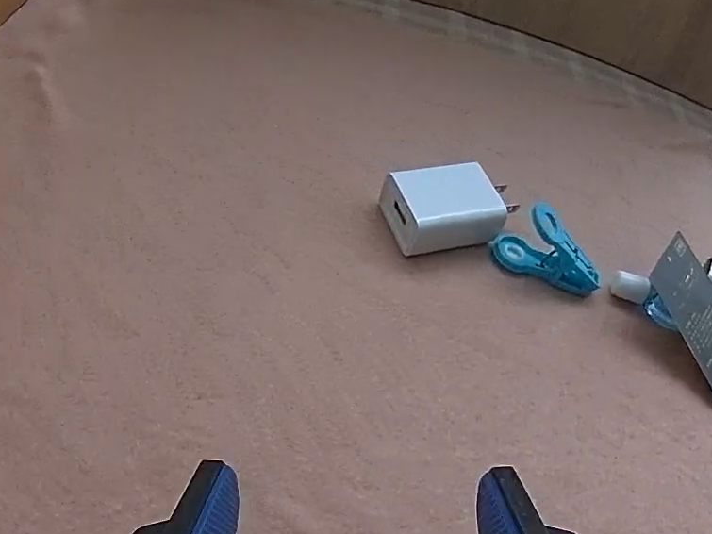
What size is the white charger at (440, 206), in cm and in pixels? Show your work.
Real size ≈ 5.4 cm
Endpoints: (384, 216), (502, 197)
Size in pixels = sqrt((502 - 384)^2 + (216 - 197)^2) = 120 px
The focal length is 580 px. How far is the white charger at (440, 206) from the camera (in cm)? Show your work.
Depth = focal length * real size / size in pixels = 580 * 5.4 / 120 = 26.1 cm
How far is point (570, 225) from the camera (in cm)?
28.7
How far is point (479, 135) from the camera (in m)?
0.309
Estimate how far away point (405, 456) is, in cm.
20.5
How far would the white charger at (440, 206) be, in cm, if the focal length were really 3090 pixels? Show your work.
Depth = focal length * real size / size in pixels = 3090 * 5.4 / 120 = 139.1 cm
